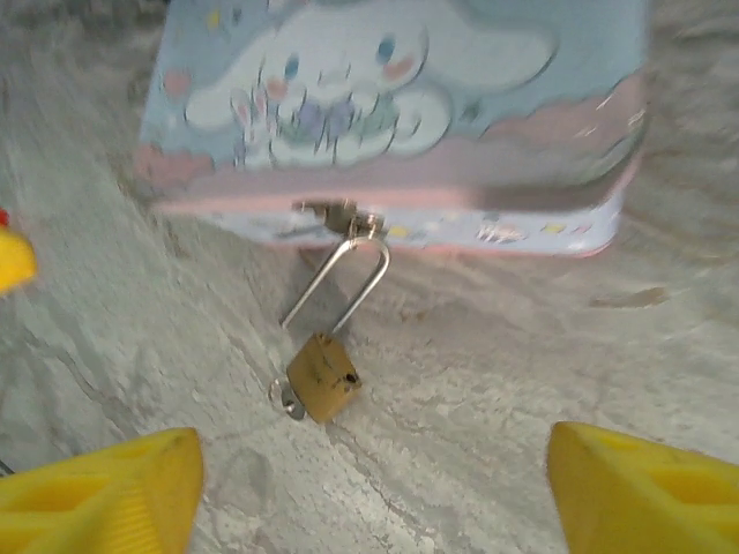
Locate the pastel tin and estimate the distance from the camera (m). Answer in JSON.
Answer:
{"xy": [404, 104], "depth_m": 0.124}

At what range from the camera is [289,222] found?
18.0 cm

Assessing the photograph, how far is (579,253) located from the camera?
167 millimetres

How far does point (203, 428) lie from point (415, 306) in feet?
0.421

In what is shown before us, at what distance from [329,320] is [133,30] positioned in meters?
0.289

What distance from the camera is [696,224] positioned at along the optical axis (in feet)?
0.505

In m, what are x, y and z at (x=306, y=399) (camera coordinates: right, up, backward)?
(-0.028, -0.053, -0.192)

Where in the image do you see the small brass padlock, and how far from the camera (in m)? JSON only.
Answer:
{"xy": [323, 375], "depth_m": 0.188}

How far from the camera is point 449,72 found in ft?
0.393

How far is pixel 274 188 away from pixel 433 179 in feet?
0.174

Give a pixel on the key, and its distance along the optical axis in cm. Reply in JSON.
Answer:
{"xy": [286, 398], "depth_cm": 21.1}

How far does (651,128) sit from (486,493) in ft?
0.488

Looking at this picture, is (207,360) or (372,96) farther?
(207,360)

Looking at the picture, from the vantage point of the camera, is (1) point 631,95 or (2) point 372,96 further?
(2) point 372,96

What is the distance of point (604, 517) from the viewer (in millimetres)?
73

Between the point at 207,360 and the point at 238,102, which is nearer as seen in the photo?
the point at 238,102

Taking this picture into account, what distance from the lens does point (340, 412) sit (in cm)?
19.8

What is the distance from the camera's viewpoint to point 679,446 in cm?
14.3

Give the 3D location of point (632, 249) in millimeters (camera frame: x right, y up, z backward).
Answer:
(94, 10, -161)

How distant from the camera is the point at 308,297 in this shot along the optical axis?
21.8cm
